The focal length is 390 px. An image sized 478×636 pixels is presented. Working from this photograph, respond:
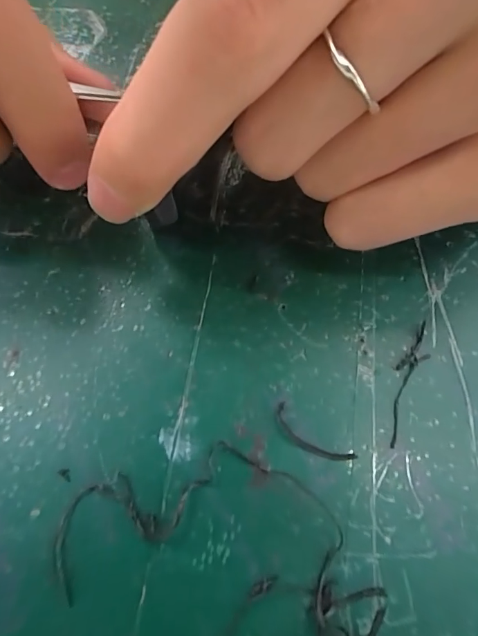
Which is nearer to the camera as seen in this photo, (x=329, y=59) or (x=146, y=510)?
(x=329, y=59)

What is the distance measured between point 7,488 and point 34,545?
1.3 cm

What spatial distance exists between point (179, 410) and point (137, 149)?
5.7 centimetres

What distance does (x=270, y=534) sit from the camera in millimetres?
81

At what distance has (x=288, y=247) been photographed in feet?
0.358

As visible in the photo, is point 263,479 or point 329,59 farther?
point 263,479

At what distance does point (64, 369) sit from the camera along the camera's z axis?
3.81 inches

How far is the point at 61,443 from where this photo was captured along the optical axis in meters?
0.090

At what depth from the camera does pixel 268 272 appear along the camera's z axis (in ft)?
0.348

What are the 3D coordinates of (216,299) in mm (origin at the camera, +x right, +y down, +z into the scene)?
(-6, -5, 103)

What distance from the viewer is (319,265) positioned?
0.107 m

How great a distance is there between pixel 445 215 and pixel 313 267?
0.115 ft

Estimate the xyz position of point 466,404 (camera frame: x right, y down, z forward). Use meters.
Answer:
(0.053, 0.020, 0.091)

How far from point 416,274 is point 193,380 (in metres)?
0.066

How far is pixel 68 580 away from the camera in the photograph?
0.259 feet

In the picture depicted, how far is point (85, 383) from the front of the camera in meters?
0.095

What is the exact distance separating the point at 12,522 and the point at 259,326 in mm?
68

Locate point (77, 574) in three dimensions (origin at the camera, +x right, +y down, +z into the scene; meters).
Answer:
(-0.032, 0.050, 0.079)

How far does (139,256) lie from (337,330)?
0.190 feet

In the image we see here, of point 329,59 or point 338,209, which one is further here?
point 338,209

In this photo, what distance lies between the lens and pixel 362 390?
0.093 m
